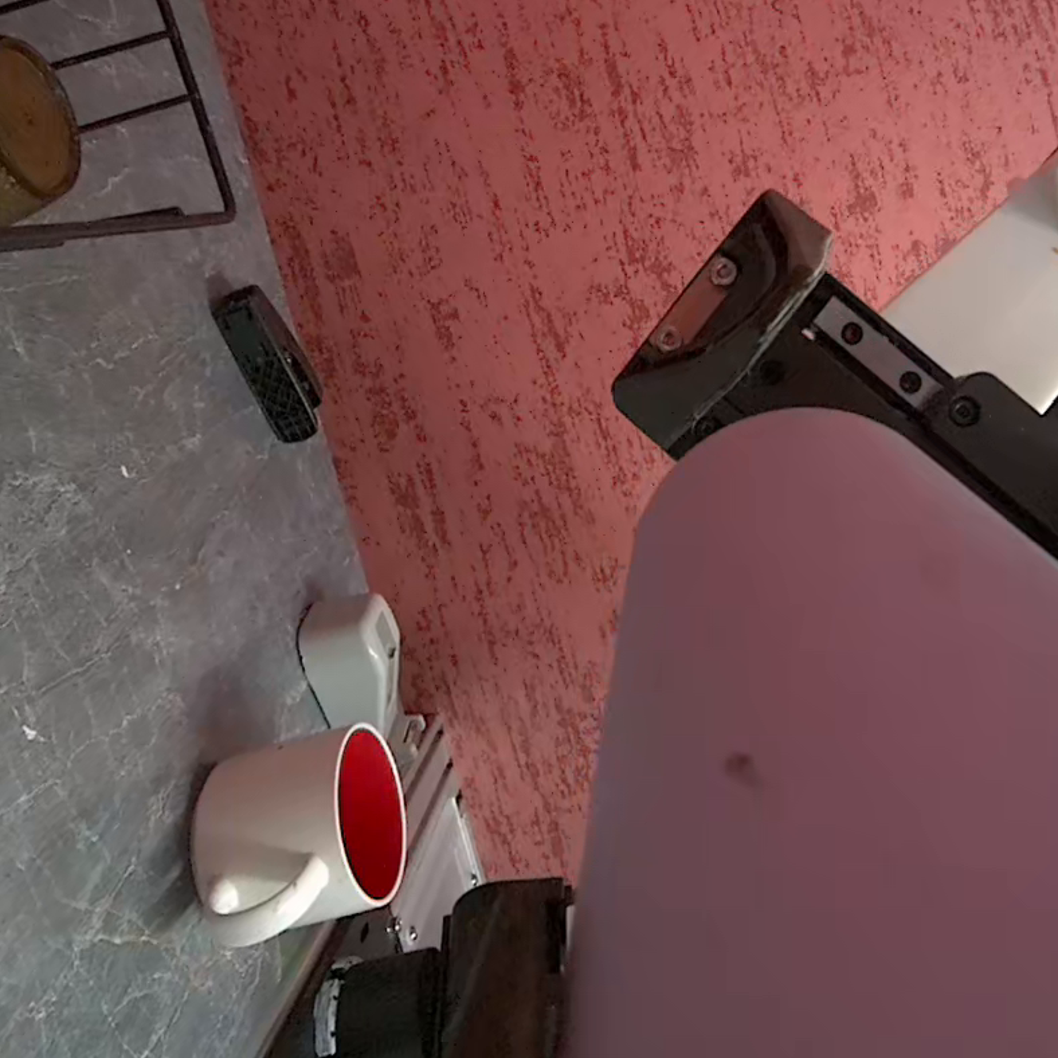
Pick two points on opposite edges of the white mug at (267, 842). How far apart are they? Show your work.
Real size ≈ 10.8 cm
Edge pixels: (193, 864), (404, 804)
Size in pixels = sqrt((404 - 193)^2 + (864 - 804)^2) = 219 px
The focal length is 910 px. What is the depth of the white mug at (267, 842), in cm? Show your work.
Depth = focal length * real size / size in pixels = 910 * 10.8 / 219 = 44.9 cm
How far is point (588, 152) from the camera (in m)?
0.763
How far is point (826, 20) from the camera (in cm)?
73.6
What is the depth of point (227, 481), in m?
0.573
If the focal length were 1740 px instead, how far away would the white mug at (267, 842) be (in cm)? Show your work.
Depth = focal length * real size / size in pixels = 1740 * 10.8 / 219 = 85.8 cm
